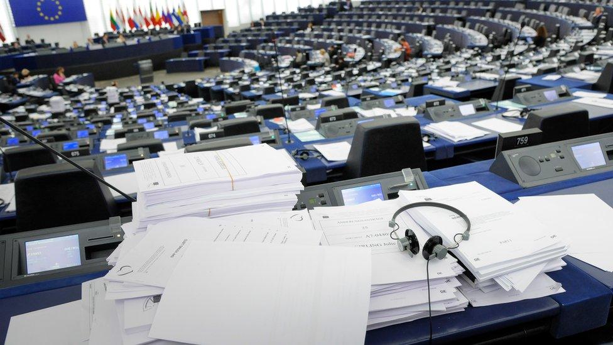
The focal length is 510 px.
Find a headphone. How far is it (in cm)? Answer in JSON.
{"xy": [432, 241], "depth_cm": 83.2}
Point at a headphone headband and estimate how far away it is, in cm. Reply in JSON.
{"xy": [433, 205], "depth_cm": 95.1}
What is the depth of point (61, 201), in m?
1.631
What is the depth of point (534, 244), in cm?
85.4
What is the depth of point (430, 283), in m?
0.818
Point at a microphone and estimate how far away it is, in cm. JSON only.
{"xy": [281, 84], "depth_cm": 226.5}
